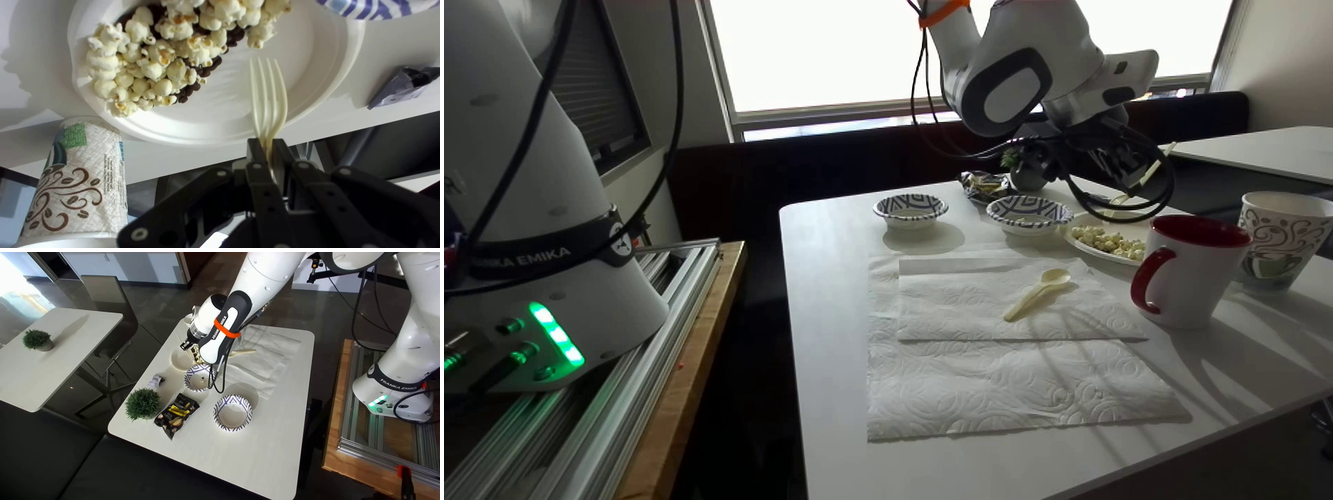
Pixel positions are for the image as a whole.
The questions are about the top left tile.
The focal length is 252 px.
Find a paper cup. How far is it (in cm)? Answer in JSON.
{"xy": [78, 182], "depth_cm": 20.7}
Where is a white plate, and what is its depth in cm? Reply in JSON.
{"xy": [348, 65], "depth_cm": 20.7}
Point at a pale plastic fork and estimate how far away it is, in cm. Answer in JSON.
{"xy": [270, 103], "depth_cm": 17.5}
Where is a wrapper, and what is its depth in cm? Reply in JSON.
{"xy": [400, 87], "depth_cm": 26.0}
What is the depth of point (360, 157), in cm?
134.0
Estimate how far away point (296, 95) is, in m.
0.253
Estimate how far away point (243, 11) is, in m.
0.144
